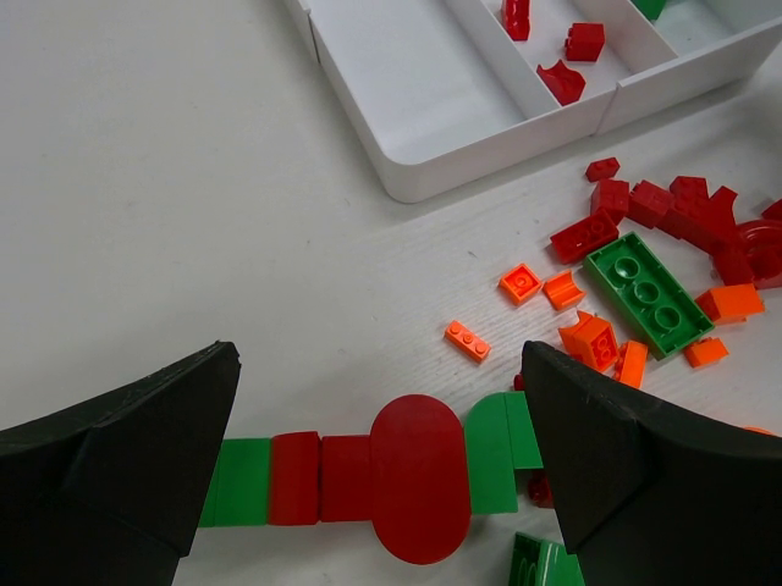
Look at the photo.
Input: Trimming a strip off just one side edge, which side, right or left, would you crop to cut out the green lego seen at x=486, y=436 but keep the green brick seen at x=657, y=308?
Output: Left.
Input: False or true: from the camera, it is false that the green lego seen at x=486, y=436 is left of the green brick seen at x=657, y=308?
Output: False.
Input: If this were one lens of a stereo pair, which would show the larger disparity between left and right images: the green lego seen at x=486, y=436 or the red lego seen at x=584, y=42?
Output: The green lego.
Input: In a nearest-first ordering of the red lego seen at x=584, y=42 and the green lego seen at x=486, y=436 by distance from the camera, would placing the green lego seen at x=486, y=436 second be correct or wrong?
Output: Wrong.
